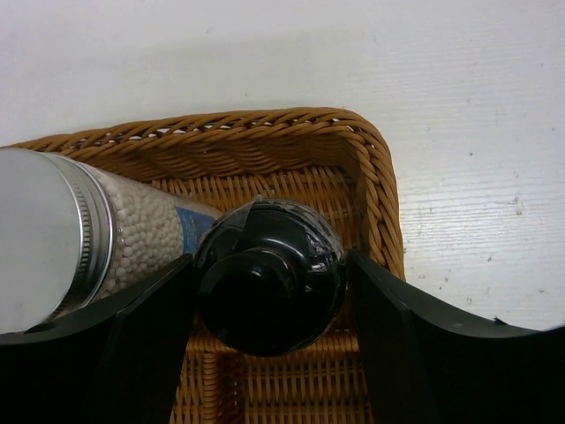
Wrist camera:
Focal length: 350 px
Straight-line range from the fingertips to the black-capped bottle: five centimetres.
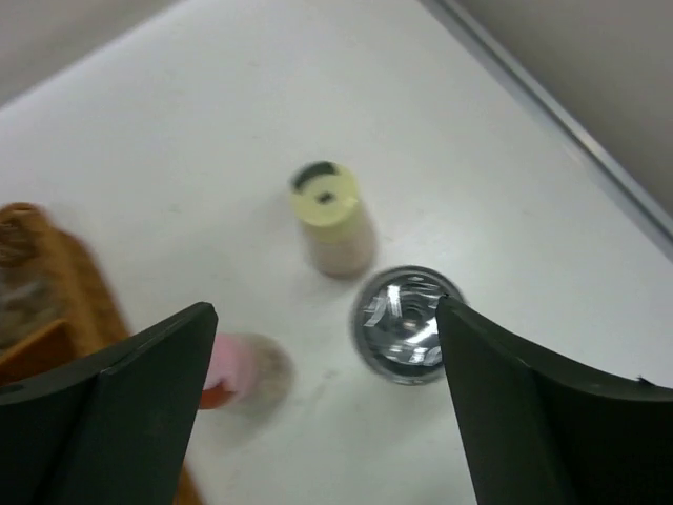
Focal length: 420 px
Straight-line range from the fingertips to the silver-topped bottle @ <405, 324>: eight centimetres.
